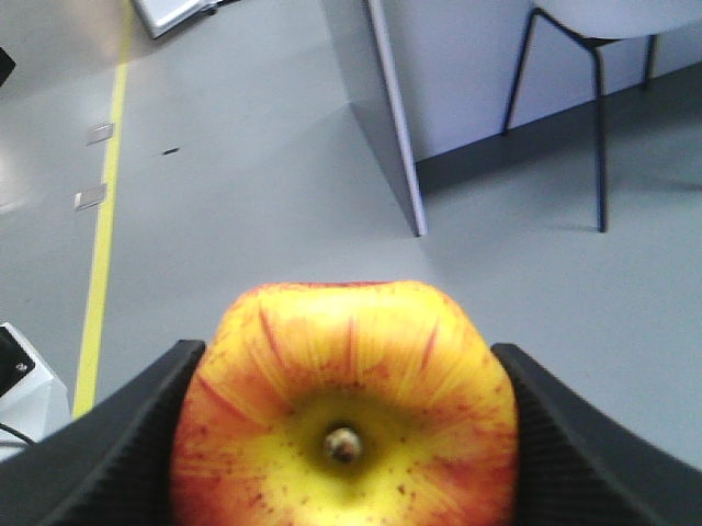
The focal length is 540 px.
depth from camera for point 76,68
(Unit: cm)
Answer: 304.7 cm
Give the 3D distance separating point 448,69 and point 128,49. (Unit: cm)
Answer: 217.9 cm
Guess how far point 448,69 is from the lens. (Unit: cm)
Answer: 159.3 cm
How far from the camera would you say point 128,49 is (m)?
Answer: 3.043 m
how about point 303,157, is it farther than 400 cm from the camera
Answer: No
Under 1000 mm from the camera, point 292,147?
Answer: No
